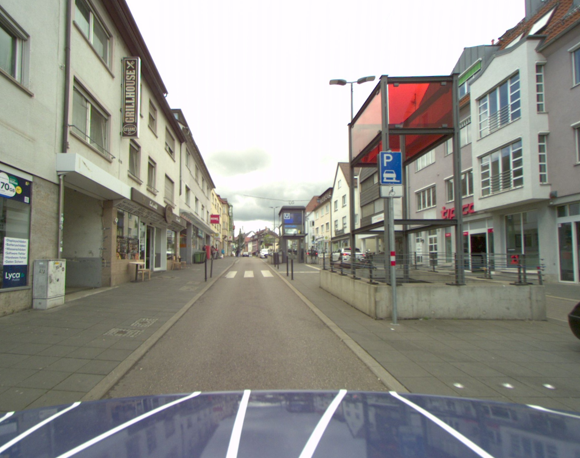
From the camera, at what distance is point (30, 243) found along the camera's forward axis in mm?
5302

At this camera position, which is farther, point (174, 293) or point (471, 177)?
point (471, 177)

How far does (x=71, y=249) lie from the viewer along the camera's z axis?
8.55 metres

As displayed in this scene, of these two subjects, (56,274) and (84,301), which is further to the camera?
(84,301)

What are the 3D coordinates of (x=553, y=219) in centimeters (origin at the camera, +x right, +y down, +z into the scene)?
(1076, -29, 1376)

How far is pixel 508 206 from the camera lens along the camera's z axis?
578 inches

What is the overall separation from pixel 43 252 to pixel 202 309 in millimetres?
3955

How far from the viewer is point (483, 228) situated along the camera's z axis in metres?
17.3

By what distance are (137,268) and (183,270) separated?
663 centimetres

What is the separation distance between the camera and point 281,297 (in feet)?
29.7

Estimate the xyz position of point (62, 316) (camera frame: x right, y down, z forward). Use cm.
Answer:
(-502, 191, 541)

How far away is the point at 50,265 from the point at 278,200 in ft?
108

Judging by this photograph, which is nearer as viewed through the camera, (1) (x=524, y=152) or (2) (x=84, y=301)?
(2) (x=84, y=301)

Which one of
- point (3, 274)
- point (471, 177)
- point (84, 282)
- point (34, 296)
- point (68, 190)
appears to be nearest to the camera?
point (3, 274)

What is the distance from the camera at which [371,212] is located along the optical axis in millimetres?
31850

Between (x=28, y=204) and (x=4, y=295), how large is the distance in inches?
75.5

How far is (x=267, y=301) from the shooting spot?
8.39 m

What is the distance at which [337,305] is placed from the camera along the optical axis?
780 cm

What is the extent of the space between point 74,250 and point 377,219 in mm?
26155

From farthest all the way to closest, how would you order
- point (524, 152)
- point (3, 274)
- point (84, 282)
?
point (524, 152) > point (84, 282) > point (3, 274)

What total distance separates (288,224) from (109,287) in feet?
57.8

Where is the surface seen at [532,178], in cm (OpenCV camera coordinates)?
(982, -201, 1366)

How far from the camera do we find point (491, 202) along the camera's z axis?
1556 cm
